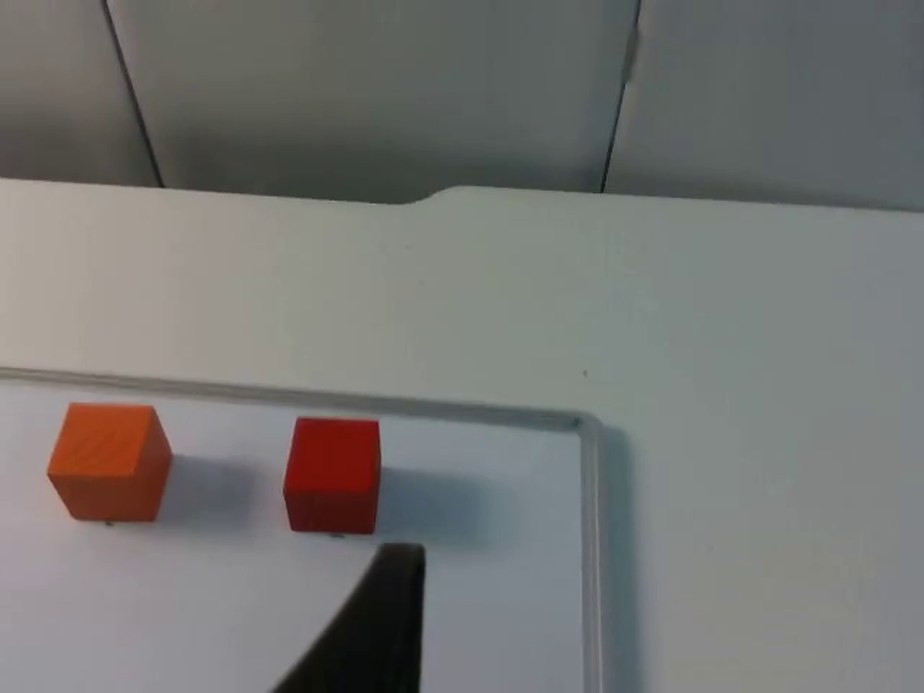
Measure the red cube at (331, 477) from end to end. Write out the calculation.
Physical size: about 6.9 cm
Opposite edges: (330, 531), (334, 417)
Size in the image = sqrt((334 - 330)^2 + (531 - 417)^2) = 114 px
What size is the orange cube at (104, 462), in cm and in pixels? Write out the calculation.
Physical size: about 7.0 cm
Opposite edges: (51, 460), (169, 465)
Size in the image = sqrt((169 - 51)^2 + (465 - 460)^2) = 118 px
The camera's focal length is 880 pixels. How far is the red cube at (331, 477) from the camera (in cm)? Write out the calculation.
Distance from the camera = focal length * physical size / size in the image = 880 * 6.9 / 114 = 53.3 cm
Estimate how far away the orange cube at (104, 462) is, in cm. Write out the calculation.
Distance from the camera = focal length * physical size / size in the image = 880 * 7.0 / 118 = 52.2 cm
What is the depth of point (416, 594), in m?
0.105
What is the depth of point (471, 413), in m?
0.592
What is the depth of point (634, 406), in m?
0.604
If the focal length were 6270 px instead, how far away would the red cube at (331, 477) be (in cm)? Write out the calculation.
Distance from the camera = focal length * physical size / size in the image = 6270 * 6.9 / 114 = 379.5 cm
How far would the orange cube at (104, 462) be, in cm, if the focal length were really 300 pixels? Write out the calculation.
Distance from the camera = focal length * physical size / size in the image = 300 * 7.0 / 118 = 17.8 cm
